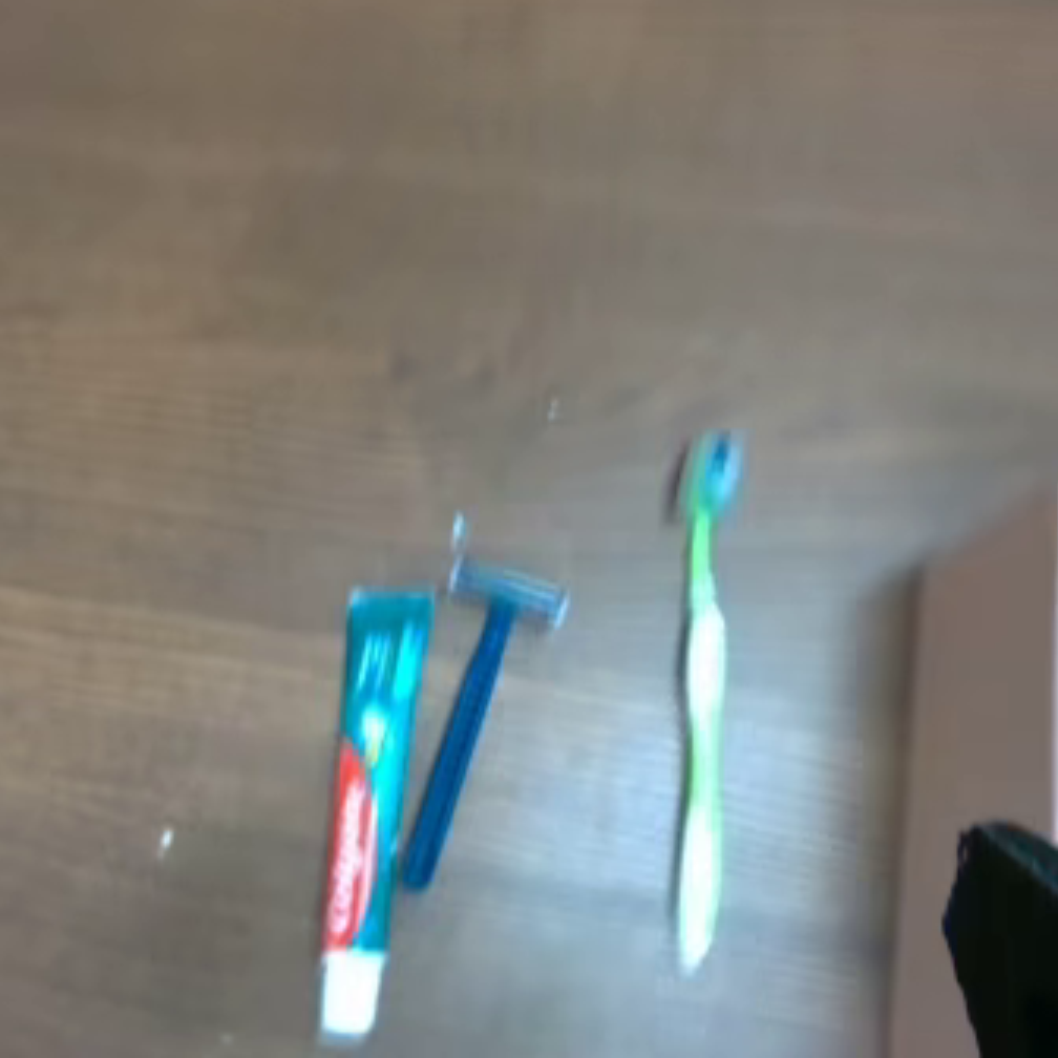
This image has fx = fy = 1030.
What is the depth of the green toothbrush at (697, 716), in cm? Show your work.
Actual size ≈ 19.2 cm
Edges: (685, 971), (712, 433)
Apparent size = √((712 - 685)² + (971 - 433)²) = 539 px
Distance from the camera = focal length × actual size / apparent size = 1030 × 19.2 / 539 = 36.7 cm
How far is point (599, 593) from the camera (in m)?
0.387
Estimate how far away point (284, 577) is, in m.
0.389
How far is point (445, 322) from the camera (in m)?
0.427
